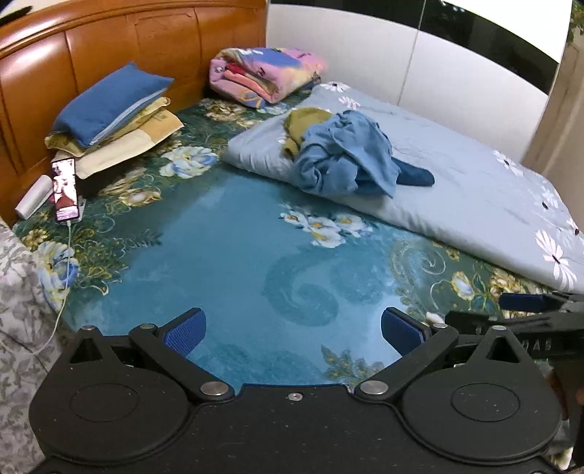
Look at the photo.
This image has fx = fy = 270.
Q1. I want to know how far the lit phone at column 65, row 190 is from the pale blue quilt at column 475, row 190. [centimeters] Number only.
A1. 124.5

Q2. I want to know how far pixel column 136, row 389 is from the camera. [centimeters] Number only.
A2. 5.3

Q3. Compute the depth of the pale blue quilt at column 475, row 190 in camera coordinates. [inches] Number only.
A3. 31.0

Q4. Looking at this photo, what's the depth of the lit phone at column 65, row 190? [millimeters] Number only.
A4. 494

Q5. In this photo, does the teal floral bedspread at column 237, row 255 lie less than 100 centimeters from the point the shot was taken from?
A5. yes

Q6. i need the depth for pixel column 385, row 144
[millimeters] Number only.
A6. 621

